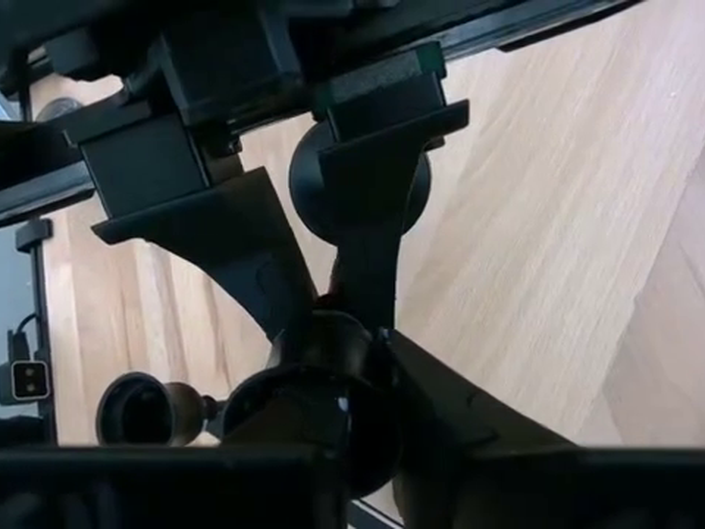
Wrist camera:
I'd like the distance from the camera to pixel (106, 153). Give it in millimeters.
About 92 mm from the camera.
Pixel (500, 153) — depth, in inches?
It's 12.3 in away.
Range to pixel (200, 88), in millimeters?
I'd say 83 mm.
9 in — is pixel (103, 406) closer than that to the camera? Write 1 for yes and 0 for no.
1
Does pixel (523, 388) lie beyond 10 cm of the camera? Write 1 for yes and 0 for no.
1
